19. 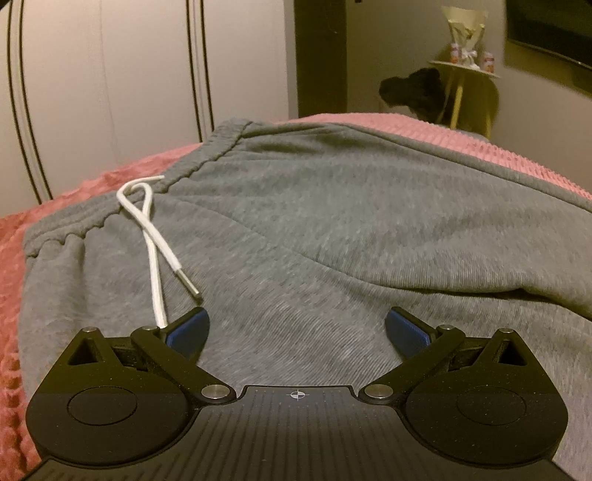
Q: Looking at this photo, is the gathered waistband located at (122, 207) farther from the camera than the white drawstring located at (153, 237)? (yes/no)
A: yes
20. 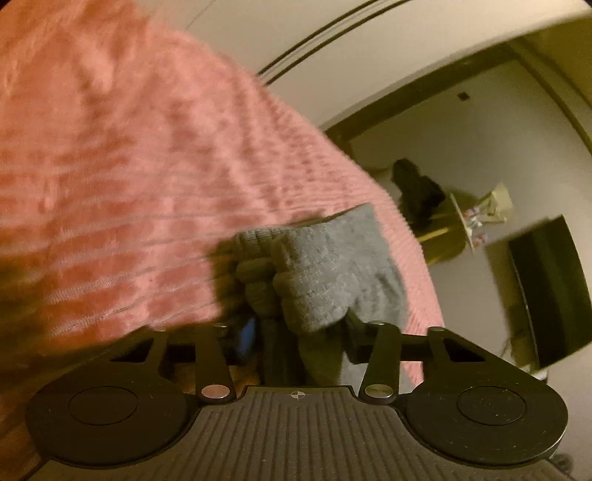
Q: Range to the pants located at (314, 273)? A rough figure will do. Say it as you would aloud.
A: thirteen centimetres
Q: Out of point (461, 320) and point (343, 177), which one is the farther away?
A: point (461, 320)
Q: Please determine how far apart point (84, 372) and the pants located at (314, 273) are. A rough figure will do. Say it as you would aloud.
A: ten centimetres
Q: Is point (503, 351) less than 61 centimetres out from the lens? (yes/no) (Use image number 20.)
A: no
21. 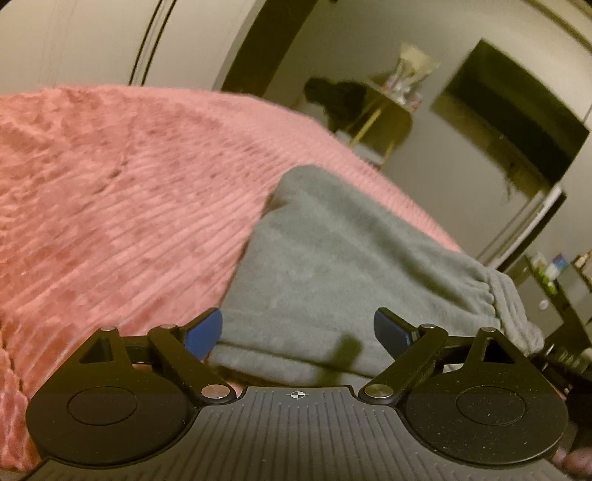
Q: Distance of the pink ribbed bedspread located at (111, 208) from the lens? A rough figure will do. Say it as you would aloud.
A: twenty centimetres
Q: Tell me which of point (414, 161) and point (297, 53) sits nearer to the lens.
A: point (414, 161)
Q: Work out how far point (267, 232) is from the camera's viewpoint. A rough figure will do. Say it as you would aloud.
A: twenty-three centimetres
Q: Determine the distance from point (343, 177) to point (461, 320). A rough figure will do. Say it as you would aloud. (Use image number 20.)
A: one hundred ninety centimetres
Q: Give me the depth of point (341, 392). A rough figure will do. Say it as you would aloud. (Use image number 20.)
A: six centimetres
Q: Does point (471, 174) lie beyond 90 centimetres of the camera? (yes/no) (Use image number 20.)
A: yes
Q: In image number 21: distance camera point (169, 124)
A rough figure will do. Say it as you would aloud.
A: thirty-four centimetres
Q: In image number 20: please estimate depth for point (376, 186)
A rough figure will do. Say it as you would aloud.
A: fifty-two centimetres
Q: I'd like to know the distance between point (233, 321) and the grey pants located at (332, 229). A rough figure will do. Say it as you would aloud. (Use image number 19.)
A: ten centimetres
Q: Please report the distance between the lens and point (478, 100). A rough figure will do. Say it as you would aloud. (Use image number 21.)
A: one hundred thirty-three centimetres
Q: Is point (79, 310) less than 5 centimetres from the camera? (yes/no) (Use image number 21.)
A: no
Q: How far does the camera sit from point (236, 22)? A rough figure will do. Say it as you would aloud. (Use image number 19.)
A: eighty-nine centimetres
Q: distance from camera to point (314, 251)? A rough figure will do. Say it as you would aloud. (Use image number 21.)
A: twenty-four centimetres
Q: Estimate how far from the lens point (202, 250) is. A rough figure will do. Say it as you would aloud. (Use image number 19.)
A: eighteen centimetres
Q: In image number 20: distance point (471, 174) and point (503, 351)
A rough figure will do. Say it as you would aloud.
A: one hundred thirty-seven centimetres
